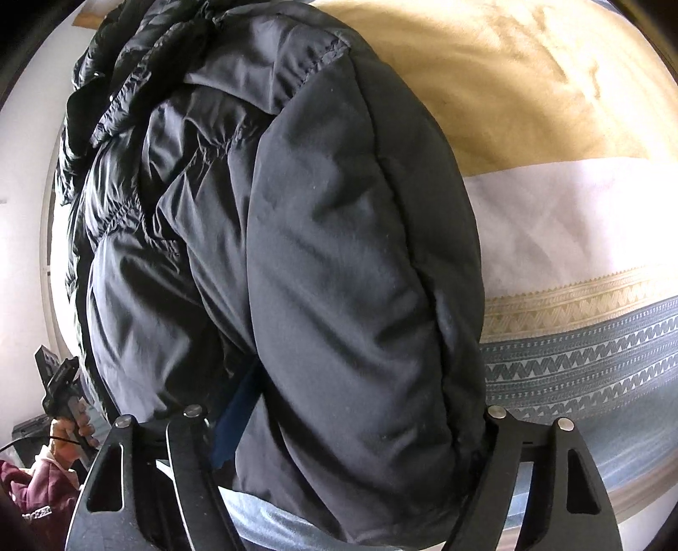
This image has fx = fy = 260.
(1) Let me know the depth of the point at x=556, y=300. I need it in inches. Digits only.
Solution: 4.1
(2) Tell me the distance between the camera and the point at x=546, y=205. I need it in inches. Digits only.
Solution: 4.0
(3) At what distance from the camera does the point at x=560, y=189 appear? I need it in inches. Digits only.
Solution: 3.8
(4) Give the 3D distance separating the point at x=534, y=222 and the point at x=515, y=153. I need it in inches. Digits only.
Solution: 1.5
(5) What's the distance to the point at x=508, y=329 from the camera position? I need it in inches. Digits only.
Solution: 4.6
